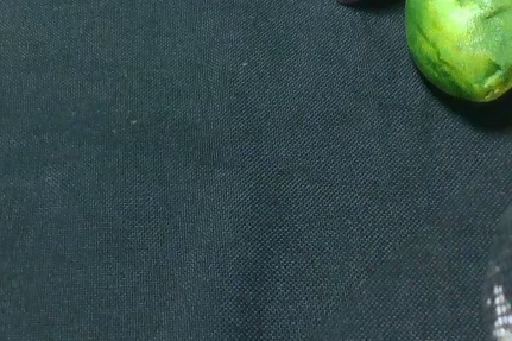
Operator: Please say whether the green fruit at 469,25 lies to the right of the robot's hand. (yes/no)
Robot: Yes
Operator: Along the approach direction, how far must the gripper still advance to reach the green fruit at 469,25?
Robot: Roughly 0.233 m
